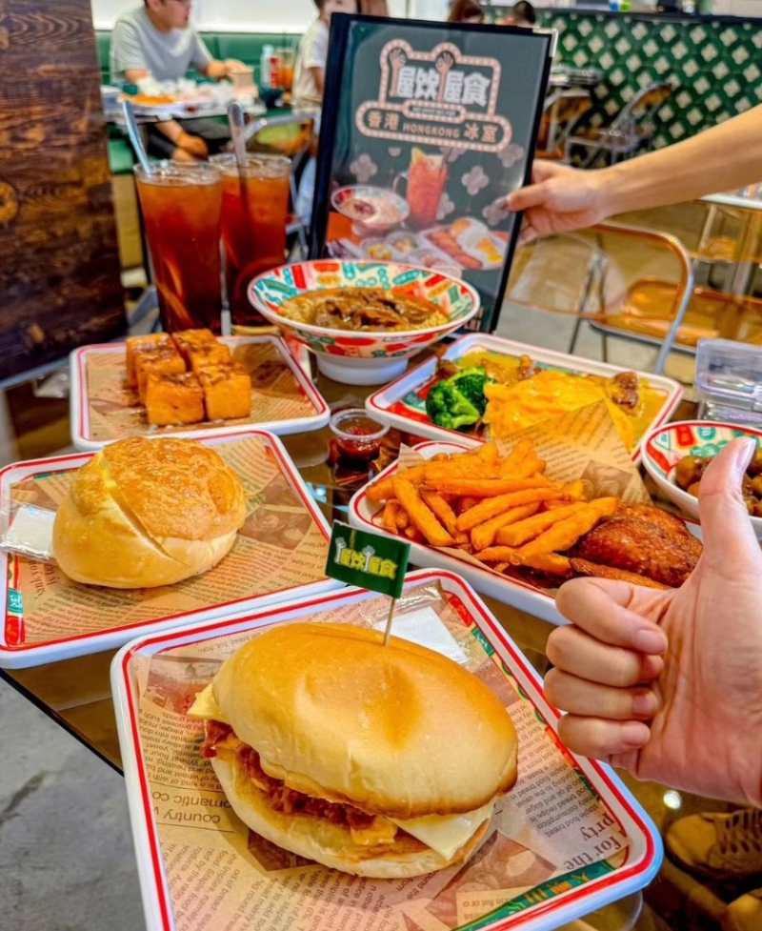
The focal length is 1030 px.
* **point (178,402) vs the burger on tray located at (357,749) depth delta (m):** 0.25
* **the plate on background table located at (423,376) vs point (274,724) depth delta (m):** 0.32
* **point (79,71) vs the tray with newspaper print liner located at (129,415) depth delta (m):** 0.11
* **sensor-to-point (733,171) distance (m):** 0.81
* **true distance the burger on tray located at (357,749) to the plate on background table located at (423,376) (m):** 0.38
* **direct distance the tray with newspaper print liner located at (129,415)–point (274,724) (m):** 0.32
